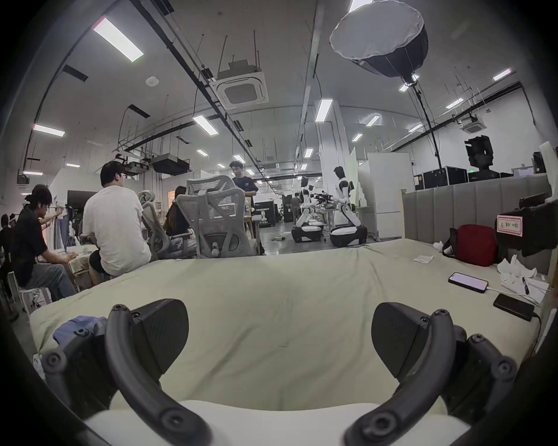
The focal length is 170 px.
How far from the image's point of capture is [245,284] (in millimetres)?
640

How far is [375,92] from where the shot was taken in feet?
13.65

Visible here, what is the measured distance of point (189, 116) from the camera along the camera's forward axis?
4529 mm

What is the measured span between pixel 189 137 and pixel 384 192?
748.9 cm

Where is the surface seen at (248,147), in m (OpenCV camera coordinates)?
(-1.450, -3.560, 7.370)

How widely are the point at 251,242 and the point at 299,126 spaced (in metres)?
6.14

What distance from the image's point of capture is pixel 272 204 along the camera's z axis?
290.03 inches

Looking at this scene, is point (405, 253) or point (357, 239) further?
point (357, 239)

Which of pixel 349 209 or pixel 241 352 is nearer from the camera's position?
pixel 241 352

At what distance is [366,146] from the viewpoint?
6180mm

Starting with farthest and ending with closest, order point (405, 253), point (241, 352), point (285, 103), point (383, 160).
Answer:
point (285, 103)
point (383, 160)
point (405, 253)
point (241, 352)

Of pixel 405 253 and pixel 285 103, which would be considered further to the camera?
pixel 285 103

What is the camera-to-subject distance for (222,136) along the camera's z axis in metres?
6.22

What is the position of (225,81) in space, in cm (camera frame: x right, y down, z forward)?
(-98.4, -257.7, 222.8)

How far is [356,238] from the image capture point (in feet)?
9.30

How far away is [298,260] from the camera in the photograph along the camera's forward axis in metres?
0.92

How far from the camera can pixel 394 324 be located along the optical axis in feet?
0.20

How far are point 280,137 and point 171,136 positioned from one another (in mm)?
4955

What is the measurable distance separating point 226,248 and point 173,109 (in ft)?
19.41

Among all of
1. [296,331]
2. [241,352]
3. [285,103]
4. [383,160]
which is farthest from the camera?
[285,103]

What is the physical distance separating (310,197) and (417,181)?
3184 millimetres

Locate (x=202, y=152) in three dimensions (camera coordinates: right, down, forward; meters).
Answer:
(-3.554, -3.280, 6.848)

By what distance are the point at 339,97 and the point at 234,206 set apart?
632.0 centimetres
